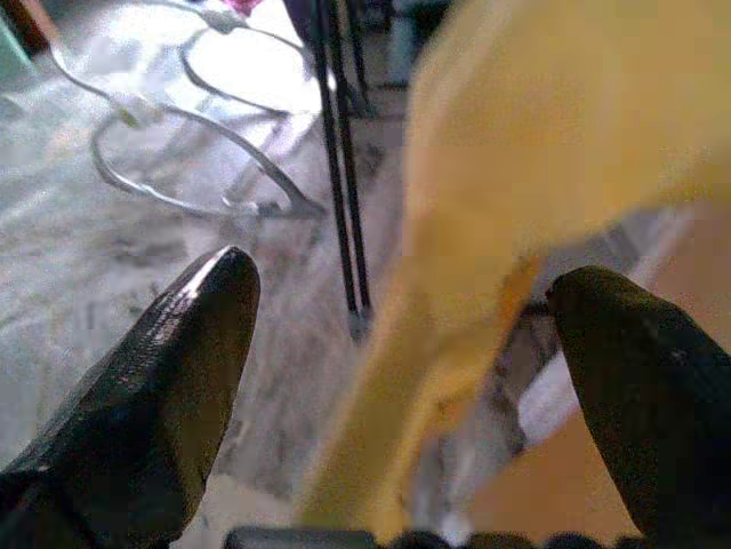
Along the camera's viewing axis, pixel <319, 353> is 87.8 centimeters out.
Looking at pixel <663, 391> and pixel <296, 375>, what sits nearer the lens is pixel <663, 391>.
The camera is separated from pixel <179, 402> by 6.3 centimeters.
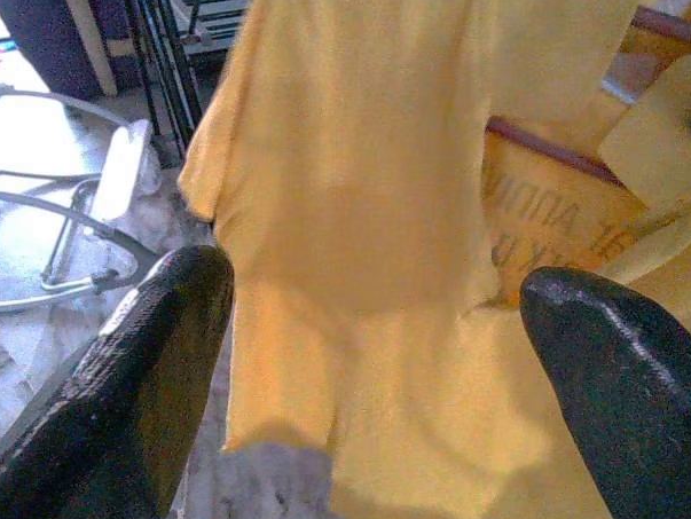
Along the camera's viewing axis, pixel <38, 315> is 91.8 centimeters out.
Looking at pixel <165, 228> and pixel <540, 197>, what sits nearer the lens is pixel <540, 197>.
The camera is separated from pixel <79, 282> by 94.7 centimeters.
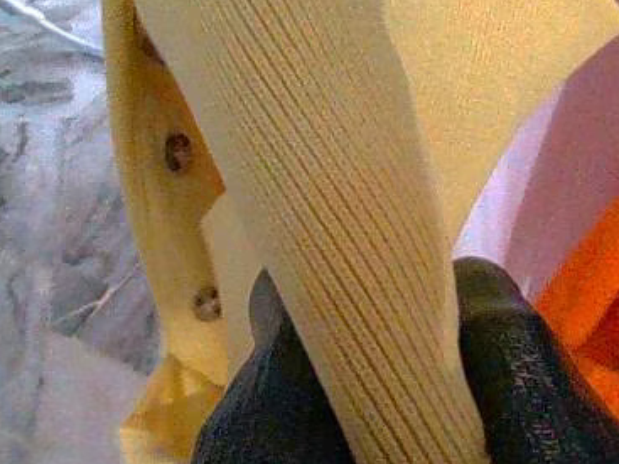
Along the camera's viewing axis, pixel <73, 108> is 122.7 centimeters out.
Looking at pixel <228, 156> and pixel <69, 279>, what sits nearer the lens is pixel <228, 156>.
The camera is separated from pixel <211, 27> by 7.4 centimeters.
